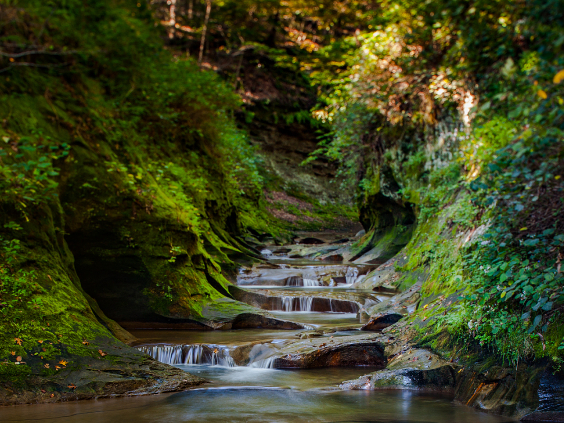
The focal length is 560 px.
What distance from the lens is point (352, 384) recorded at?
24.8 feet

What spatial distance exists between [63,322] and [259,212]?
20500mm

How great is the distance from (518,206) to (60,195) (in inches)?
301

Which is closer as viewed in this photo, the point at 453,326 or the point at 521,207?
the point at 521,207

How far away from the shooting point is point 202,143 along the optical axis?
654 inches

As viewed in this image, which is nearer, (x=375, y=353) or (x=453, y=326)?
(x=453, y=326)

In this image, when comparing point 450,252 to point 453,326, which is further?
point 450,252

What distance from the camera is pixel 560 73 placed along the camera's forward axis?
11.1ft

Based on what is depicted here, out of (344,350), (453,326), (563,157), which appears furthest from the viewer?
(344,350)

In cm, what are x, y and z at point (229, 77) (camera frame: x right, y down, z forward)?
(-248, -607, 2603)

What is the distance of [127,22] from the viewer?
1340cm

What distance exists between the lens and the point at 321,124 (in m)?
20.8

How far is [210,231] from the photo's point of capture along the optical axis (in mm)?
16756

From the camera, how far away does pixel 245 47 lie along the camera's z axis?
2765 cm

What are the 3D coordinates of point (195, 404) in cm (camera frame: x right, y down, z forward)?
(-100, 224, 627)

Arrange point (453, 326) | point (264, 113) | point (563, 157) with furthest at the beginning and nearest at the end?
point (264, 113) > point (453, 326) > point (563, 157)

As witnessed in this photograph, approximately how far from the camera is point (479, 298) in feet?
19.0

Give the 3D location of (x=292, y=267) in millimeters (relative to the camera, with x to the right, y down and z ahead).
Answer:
(290, 1705, 17034)

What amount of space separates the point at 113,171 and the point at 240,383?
17.7 ft

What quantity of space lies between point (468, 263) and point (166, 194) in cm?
733

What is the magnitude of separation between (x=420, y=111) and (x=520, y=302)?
292 inches

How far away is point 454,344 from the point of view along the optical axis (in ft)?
25.5

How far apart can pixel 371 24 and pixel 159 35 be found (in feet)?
21.0
